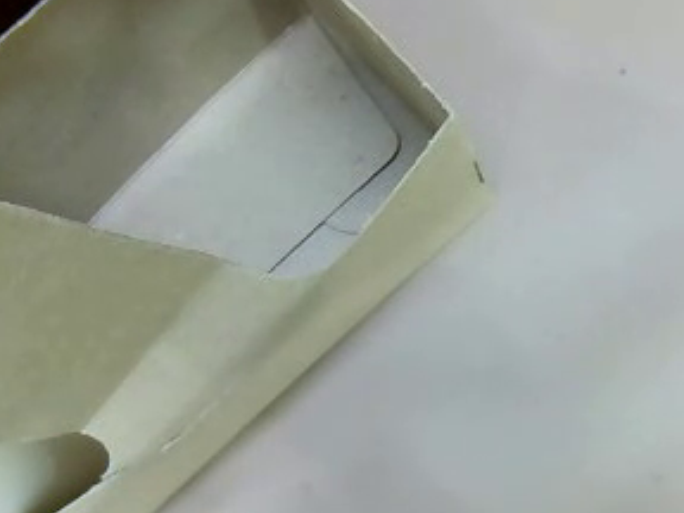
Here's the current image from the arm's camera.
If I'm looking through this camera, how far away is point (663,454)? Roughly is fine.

Point (663,454) sits about 22 cm away.

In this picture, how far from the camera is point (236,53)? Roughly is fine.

Its depth is about 25 cm.

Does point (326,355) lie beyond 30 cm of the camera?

no

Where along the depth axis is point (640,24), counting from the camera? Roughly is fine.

Looks like 23 cm.

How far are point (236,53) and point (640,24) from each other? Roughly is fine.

roughly 12 cm

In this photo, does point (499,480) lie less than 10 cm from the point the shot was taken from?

no

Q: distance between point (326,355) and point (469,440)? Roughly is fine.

approx 5 cm

